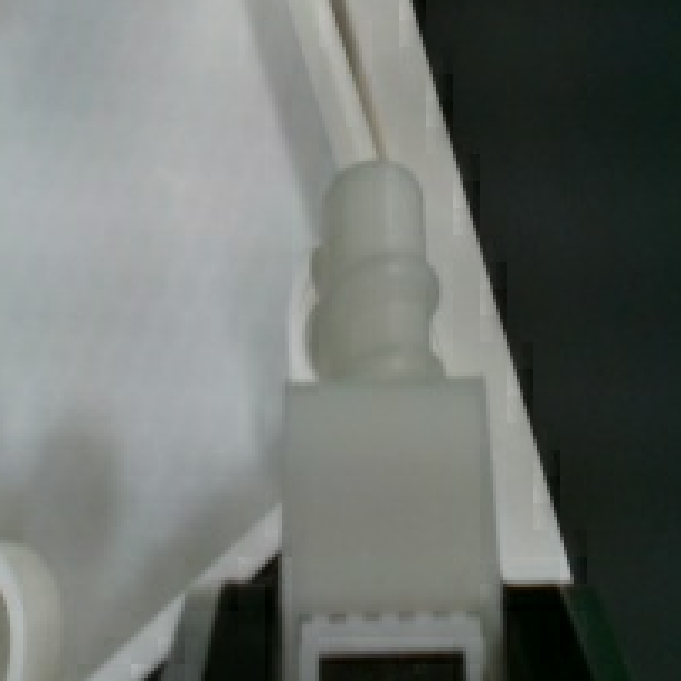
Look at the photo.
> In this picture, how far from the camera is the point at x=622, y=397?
about 19.8 centimetres
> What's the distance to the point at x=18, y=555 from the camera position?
about 15.6 centimetres
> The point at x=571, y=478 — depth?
about 19.3 centimetres
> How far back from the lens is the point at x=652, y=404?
about 19.8 centimetres
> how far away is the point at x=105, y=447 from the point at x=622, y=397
about 18.5 centimetres
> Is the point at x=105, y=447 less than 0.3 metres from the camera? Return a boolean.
true
